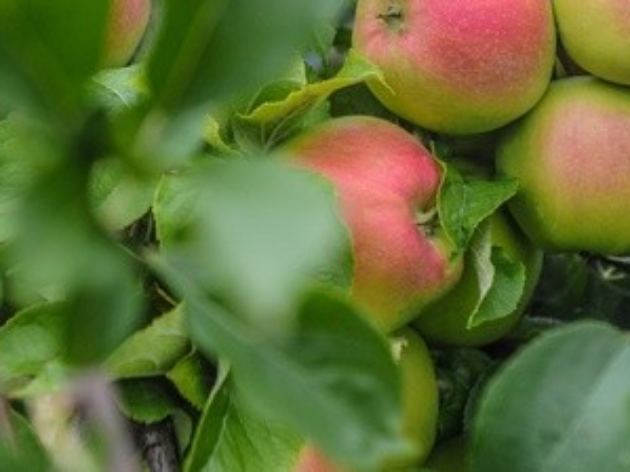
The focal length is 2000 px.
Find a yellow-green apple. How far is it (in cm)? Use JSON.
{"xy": [382, 211], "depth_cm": 68.1}
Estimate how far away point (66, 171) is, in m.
0.451
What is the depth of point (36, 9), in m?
0.426
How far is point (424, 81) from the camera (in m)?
0.729
